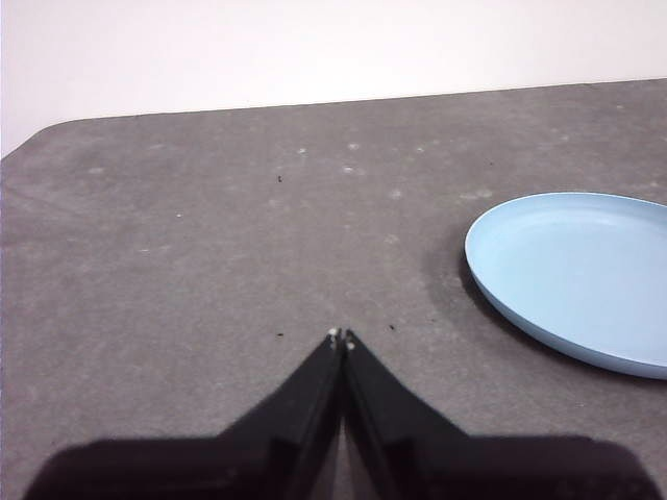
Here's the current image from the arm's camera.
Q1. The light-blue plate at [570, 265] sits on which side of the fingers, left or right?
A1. Right

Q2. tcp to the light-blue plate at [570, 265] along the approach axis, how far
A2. 0.210 meters

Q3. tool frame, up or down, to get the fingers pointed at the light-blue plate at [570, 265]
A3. Down

